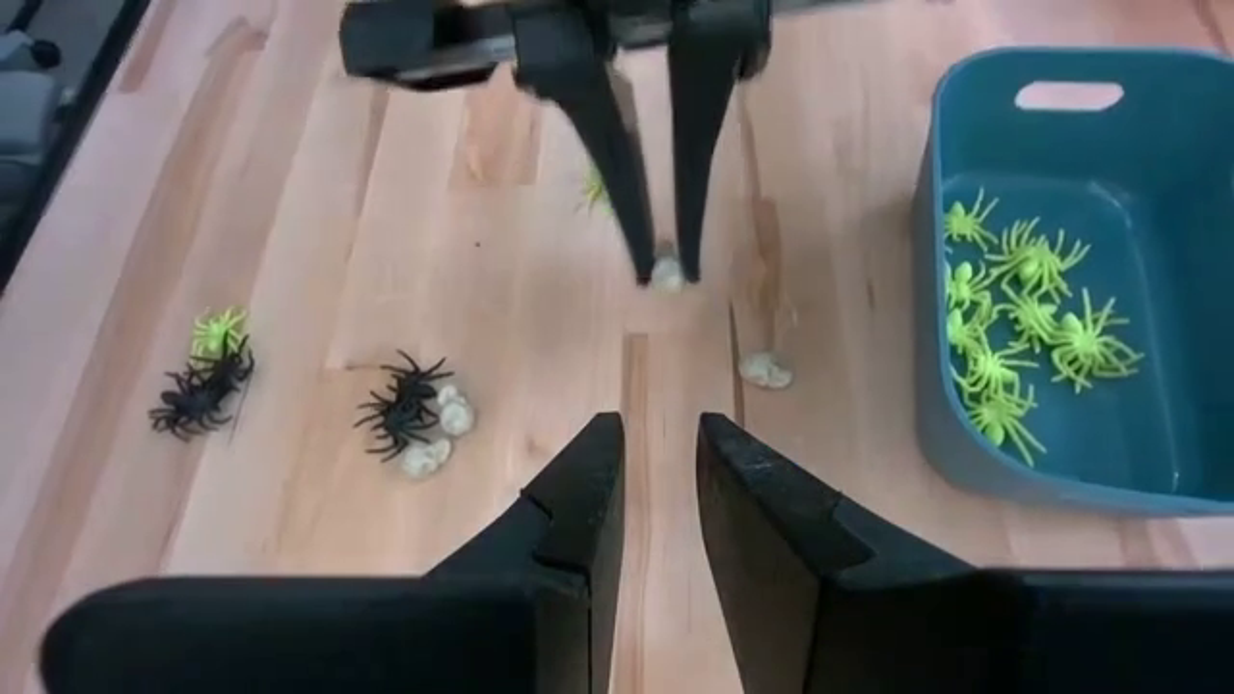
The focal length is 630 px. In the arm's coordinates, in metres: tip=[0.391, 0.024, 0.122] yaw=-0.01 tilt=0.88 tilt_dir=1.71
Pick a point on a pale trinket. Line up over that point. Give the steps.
Pale trinket: at (670, 274)
Where the gripper would land: (704, 566)
Error right in the image ≈ -0.005 m
Error up in the image ≈ 0.098 m
Image right, in the arm's axes = (cos(yaw), sin(yaw)) = (cos(-0.01), sin(-0.01)) = (1.000, -0.010)
Image up, in the arm's axes = (-sin(yaw), cos(yaw)) = (0.010, 1.000)
Move = error right × image right + error up × image up = -0.005 × (1.000, -0.010) + 0.098 × (0.010, 1.000) = (-0.004, 0.098) m
New position = tip + move = (0.391, 0.024) + (-0.004, 0.098) = (0.387, 0.122) m
Distance to move = √((-0.004)² + 0.098²) = 0.098 m
Lined up before the move (within 0.02 m)? 0.098 ≥ 0.02, so no
